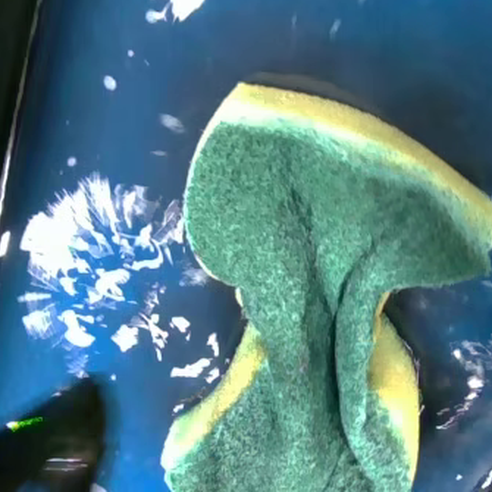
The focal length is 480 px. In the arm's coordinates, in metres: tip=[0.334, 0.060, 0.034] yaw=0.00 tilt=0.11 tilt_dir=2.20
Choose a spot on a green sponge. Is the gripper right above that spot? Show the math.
Green sponge: pixel (335, 219)
Where the gripper would land: (309, 366)
Gap right in the picture ≈ 0.005 m
Gap up in the picture ≈ 0.035 m
Picture right, in the arm's axes = (cos(yaw), sin(yaw)) = (cos(0.00), sin(0.00)) = (1.000, 0.000)
Picture up, in the arm's axes = (-sin(yaw), cos(yaw)) = (0.000, 1.000)
Move = gap right × picture right + gap up × picture up = 0.005 × (1.000, 0.000) + 0.035 × (0.000, 1.000) = (0.005, 0.035) m
Goal = tip + move = (0.334, 0.060) + (0.005, 0.035) = (0.339, 0.095) m
Length of the move = √(0.005² + 0.035²) = 0.035 m
Lined up (within 0.02 m)? 0.035 ≥ 0.02, so no
